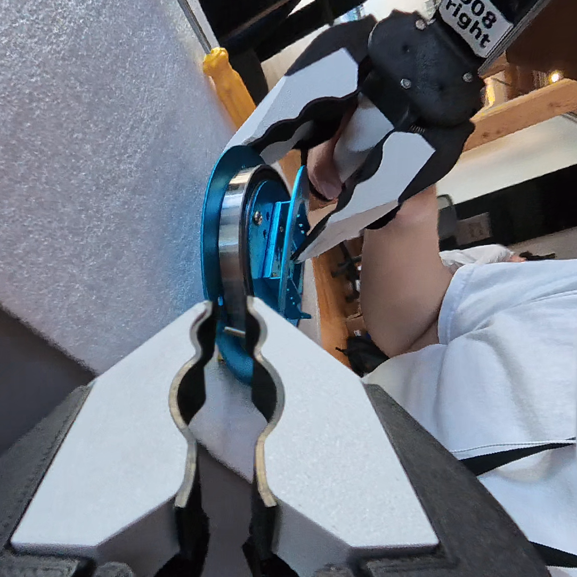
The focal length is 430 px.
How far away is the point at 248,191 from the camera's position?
178 millimetres

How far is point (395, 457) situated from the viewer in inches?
3.05

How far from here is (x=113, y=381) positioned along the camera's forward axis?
0.09m

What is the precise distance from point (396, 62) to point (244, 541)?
0.26 meters

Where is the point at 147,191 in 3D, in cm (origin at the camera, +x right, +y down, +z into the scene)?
(-5.9, -3.8, 17.4)

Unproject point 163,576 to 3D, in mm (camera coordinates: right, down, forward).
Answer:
(-39, 91, 120)

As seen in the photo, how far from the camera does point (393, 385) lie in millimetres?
380

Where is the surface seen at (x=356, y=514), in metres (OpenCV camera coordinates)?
(0.010, 0.036, 0.066)

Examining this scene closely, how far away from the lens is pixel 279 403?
8.8 centimetres

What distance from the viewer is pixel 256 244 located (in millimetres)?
180

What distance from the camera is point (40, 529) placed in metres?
0.06

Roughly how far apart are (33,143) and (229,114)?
18.8 cm

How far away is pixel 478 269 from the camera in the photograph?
427mm

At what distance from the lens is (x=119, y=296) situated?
14.0 centimetres
